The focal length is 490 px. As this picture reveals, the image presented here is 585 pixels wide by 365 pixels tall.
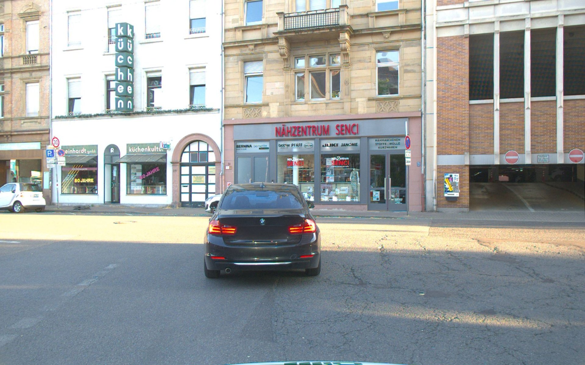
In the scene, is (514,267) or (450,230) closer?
(514,267)

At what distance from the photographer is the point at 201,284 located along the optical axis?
7.04 metres

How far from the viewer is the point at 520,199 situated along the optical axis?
25764 mm

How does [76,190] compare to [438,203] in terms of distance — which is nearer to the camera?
[438,203]

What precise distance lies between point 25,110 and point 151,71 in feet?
31.2

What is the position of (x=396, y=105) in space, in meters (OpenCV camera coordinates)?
(4.86, -3.47, 24.20)

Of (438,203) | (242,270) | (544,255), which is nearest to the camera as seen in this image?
(242,270)

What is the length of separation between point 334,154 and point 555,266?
20.6m

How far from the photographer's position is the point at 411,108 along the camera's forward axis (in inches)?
941

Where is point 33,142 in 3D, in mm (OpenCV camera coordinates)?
(-16646, -2233, 31003)

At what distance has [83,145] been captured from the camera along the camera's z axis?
2983 cm

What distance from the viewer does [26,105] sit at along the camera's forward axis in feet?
103

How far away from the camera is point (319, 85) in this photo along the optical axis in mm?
31228

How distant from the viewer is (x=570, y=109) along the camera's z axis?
72.1 feet

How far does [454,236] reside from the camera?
12.5m

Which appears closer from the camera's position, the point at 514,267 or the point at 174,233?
the point at 514,267

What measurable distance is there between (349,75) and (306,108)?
275 cm

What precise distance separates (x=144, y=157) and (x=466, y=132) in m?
17.4

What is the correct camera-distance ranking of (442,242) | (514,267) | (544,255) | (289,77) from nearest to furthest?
1. (514,267)
2. (544,255)
3. (442,242)
4. (289,77)

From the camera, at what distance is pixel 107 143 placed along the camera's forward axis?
1155 inches

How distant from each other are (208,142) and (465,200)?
13.7 metres

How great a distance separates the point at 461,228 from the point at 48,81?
26819mm

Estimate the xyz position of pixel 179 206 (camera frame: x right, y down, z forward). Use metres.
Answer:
(-6.67, 1.44, 27.72)
